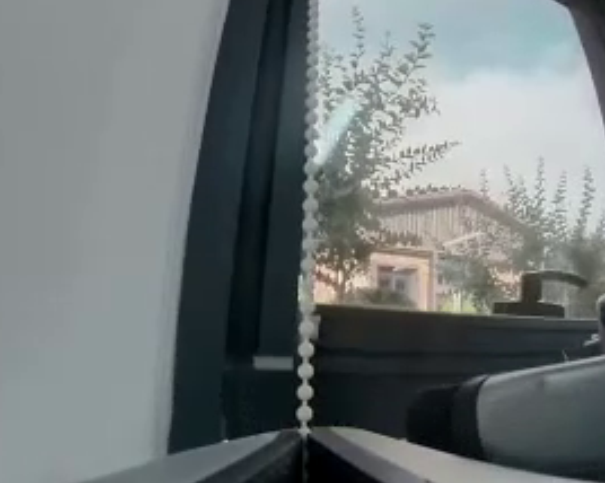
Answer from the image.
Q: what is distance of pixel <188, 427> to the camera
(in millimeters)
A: 205mm.
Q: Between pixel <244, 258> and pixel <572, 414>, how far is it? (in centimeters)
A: 23.8cm.
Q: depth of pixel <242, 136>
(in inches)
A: 9.9in.
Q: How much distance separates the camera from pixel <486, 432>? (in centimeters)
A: 6.9cm.
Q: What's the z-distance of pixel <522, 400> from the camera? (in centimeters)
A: 6.8cm.
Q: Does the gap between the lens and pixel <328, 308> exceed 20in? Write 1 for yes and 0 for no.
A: 0
